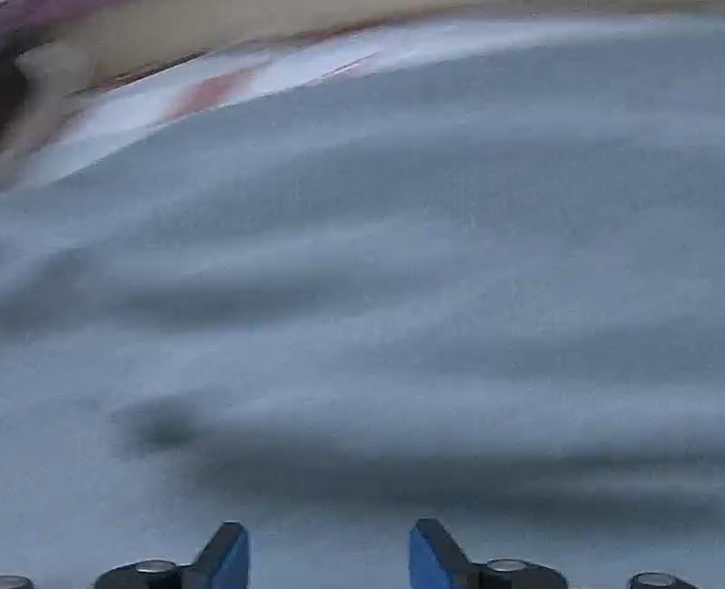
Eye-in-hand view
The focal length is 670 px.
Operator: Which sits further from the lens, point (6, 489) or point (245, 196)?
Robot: point (245, 196)
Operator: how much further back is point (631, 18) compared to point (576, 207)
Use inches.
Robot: about 4 inches
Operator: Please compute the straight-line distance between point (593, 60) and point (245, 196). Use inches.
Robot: about 8 inches
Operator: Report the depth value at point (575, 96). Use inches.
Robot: about 14 inches
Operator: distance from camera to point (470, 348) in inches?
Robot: about 10 inches
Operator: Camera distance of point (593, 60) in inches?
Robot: about 14 inches
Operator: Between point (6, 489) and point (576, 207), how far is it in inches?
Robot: about 11 inches
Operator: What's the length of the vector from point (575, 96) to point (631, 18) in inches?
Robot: about 5 inches
